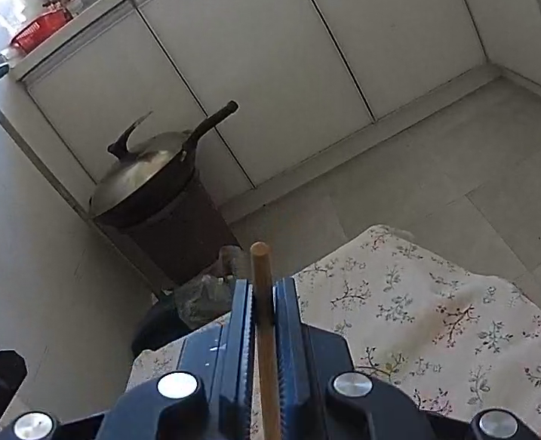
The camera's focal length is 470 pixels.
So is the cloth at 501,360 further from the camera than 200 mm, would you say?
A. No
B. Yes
B. Yes
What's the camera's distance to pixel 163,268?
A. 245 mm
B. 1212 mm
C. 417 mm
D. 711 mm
B. 1212 mm
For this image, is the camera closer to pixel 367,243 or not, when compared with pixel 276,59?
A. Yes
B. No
A. Yes
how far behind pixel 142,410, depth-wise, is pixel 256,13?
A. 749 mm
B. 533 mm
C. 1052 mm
C. 1052 mm
